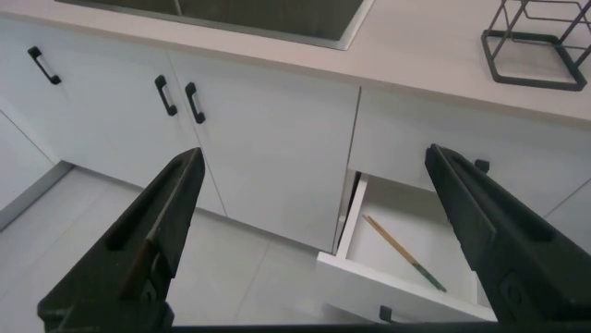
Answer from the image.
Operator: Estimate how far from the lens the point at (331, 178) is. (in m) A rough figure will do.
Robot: Roughly 0.67 m.
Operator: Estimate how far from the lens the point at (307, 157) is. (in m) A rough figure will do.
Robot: Roughly 0.65 m.
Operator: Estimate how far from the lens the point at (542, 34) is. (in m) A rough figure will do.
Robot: Roughly 0.50 m.
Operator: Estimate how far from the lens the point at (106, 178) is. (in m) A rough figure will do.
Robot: Roughly 1.25 m.
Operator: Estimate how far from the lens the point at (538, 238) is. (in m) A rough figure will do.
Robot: Roughly 0.08 m.
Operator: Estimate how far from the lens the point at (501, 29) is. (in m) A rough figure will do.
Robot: Roughly 0.54 m.
